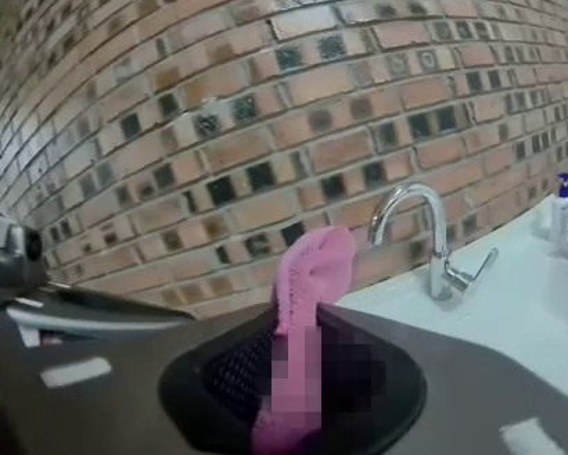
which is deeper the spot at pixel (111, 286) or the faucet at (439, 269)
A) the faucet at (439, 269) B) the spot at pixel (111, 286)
B

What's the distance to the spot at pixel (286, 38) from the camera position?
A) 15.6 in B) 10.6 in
B

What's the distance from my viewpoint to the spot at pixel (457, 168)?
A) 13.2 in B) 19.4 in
A

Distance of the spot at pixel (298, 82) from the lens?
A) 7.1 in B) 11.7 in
B

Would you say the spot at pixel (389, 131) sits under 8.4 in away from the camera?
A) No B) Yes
A

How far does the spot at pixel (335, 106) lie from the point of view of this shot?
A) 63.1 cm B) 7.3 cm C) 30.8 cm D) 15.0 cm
C

